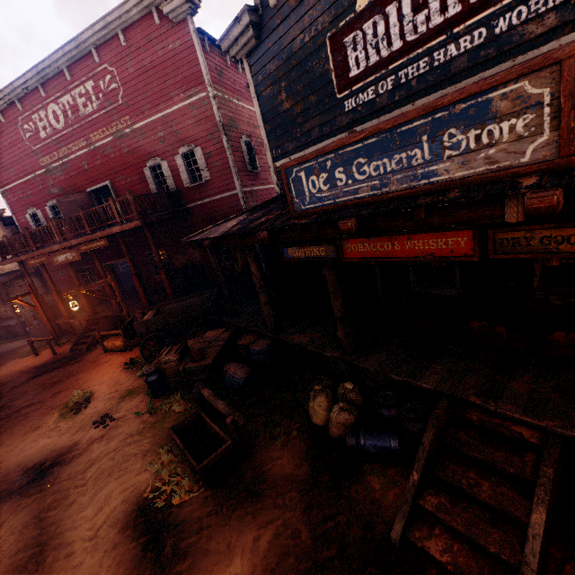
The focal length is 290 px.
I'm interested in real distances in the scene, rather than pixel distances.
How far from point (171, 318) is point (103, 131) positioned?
11017 millimetres

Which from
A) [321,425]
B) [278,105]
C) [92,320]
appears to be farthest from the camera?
[92,320]

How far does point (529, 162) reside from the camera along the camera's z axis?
2.55 metres

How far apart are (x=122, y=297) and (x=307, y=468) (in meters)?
9.25

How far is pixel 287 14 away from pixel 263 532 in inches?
359

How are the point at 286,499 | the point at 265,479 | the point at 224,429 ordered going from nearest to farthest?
the point at 286,499
the point at 265,479
the point at 224,429

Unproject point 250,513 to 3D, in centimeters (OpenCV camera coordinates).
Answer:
(-55, 334, 425)

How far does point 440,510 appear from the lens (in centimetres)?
336

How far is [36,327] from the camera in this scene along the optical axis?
17.1 metres

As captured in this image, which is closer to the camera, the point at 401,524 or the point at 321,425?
the point at 401,524

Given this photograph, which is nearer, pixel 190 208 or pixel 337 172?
pixel 337 172

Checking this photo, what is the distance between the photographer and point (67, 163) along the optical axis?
50.7 feet

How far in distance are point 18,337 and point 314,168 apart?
2455cm

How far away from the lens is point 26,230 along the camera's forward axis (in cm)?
1370

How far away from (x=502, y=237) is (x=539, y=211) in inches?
24.0

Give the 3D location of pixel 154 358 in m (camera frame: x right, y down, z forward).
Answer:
(-4.82, 2.57, 10.46)

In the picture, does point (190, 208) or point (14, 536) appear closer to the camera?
point (14, 536)

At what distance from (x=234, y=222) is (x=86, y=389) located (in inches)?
296

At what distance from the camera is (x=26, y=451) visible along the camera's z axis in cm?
712

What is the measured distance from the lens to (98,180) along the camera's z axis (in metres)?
15.2

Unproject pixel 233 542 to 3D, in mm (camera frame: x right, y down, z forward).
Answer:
(-746, 3494, 3943)

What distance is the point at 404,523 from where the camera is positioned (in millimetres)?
3402

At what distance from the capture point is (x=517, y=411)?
3.56 metres
